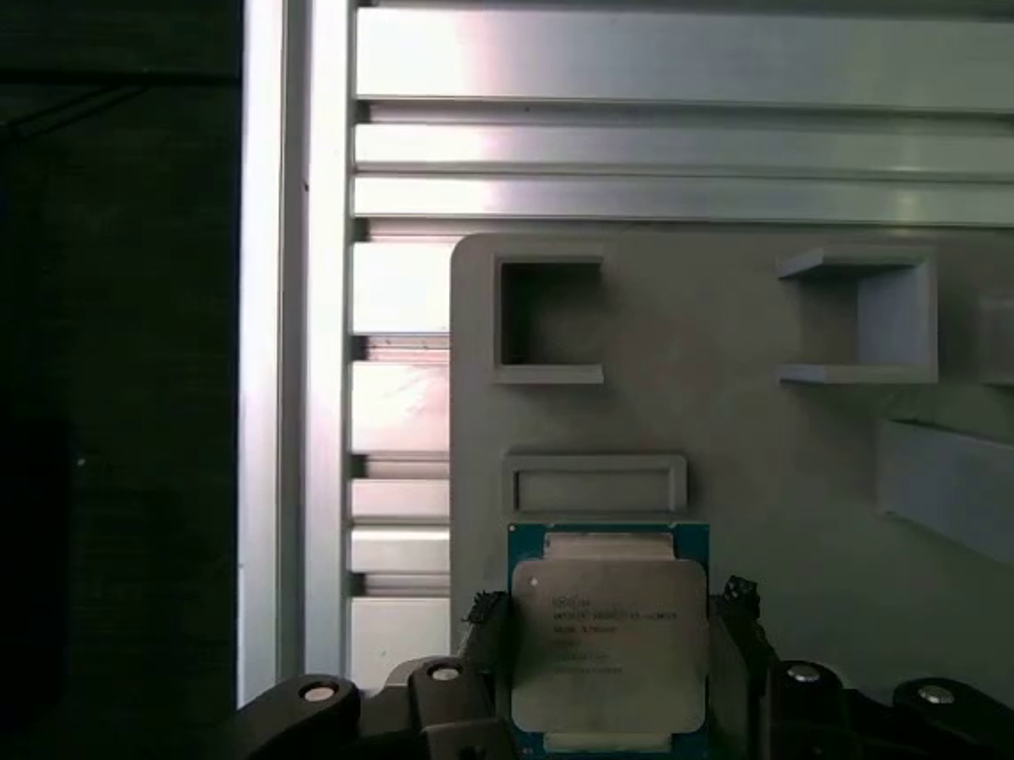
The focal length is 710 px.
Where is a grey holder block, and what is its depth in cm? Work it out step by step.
Position in the image: (894, 276)
Opposite edges: (857, 245), (857, 382)
Apparent span = 382 - 245 = 137 px
Physical span ≈ 3.9 cm
Distance = focal length × physical span / apparent span = 710 × 3.9 / 137 = 20.2 cm
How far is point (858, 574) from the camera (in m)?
0.23
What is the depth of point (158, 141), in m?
1.06
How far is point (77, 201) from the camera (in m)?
1.06
